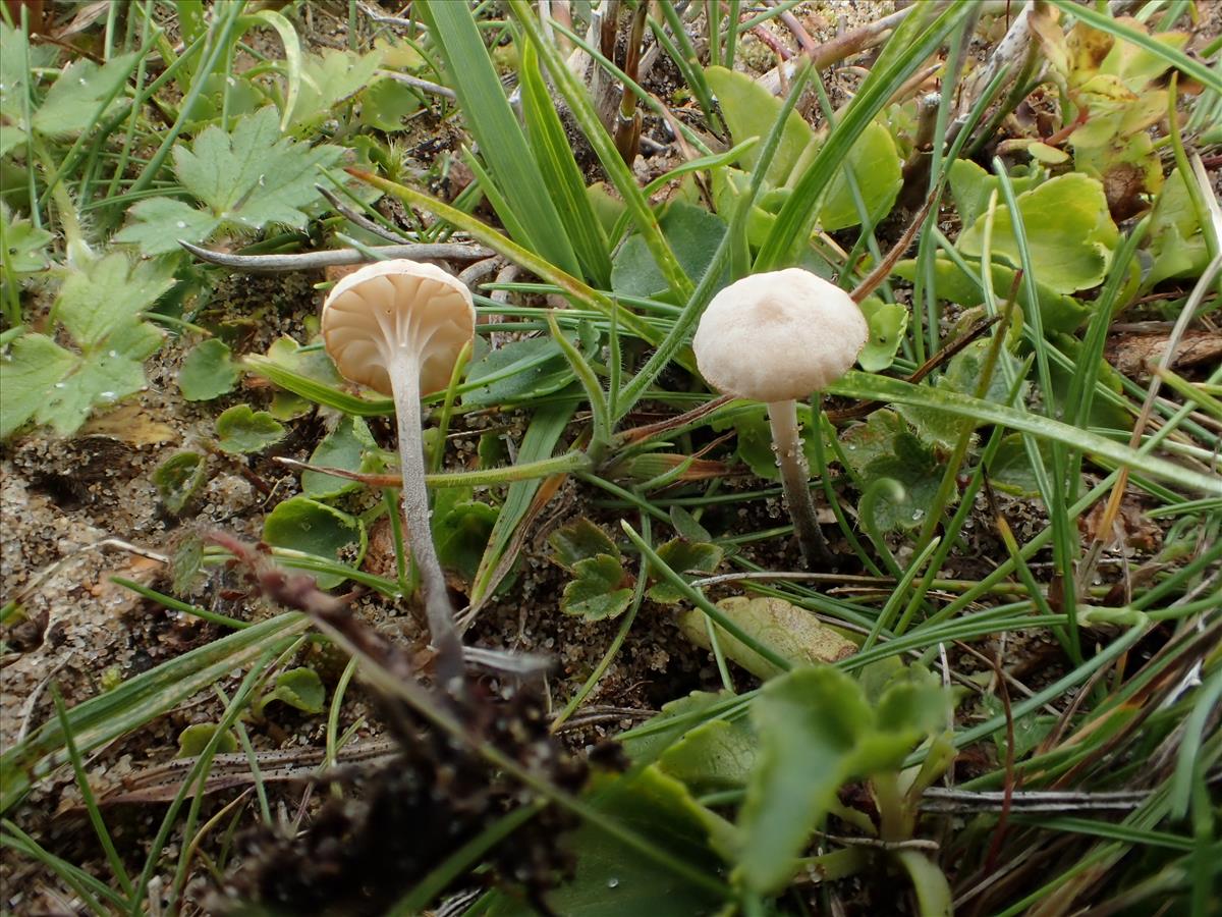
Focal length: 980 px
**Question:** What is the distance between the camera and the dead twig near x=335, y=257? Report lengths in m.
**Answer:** I'd say 0.092 meters.

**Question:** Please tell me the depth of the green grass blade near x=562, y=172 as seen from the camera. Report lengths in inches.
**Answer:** Roughly 3.4 inches from the viewpoint.

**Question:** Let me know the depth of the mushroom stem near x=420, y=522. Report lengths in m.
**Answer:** It's about 0.074 meters away.

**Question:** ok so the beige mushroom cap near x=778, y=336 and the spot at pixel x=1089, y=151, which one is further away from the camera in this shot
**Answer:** The spot at pixel x=1089, y=151.

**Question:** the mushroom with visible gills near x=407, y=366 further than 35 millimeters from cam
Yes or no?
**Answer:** yes

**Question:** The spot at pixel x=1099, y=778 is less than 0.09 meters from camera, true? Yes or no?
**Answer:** yes

